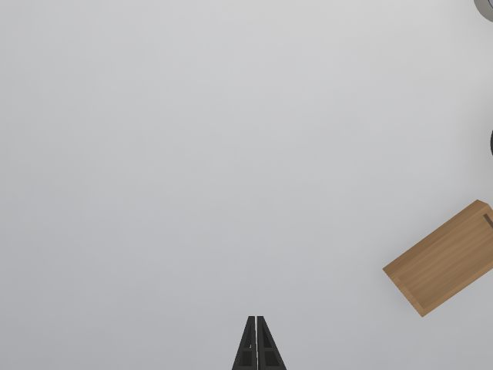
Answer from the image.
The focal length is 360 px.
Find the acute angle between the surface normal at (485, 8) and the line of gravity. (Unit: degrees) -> 90 degrees
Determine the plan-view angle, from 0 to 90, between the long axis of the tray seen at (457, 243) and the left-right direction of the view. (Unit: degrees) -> 40 degrees
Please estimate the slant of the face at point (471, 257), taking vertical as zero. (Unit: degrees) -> 90 degrees
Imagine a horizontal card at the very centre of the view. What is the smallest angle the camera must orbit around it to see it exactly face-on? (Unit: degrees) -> 13 degrees
